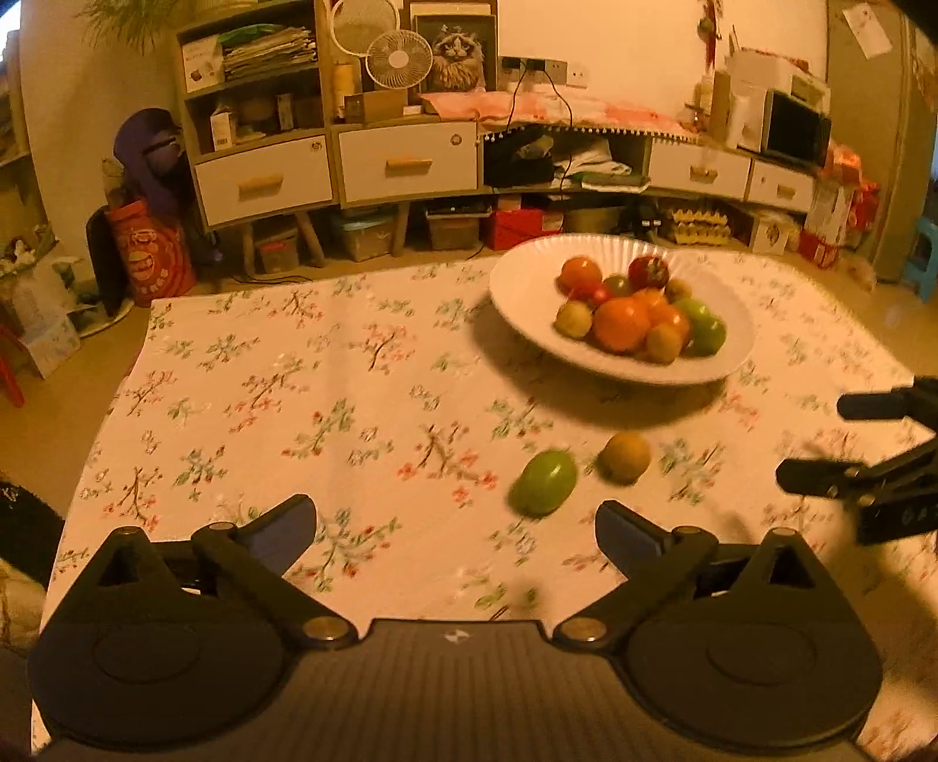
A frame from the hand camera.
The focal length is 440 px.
Q: Could you work out the distance between the white plate at <526, 295> and the dull yellow-green fruit at <626, 453>? No need to be exact.
A: The distance is about 6 in.
Q: Can you estimate how wide the dull yellow-green fruit at <626, 453> actually is? No need to be exact.
A: Just about 1 in.
Q: how far away is the white plate at <526, 295> from the camera in this shot
No need to be exact.
A: Around 13 in.
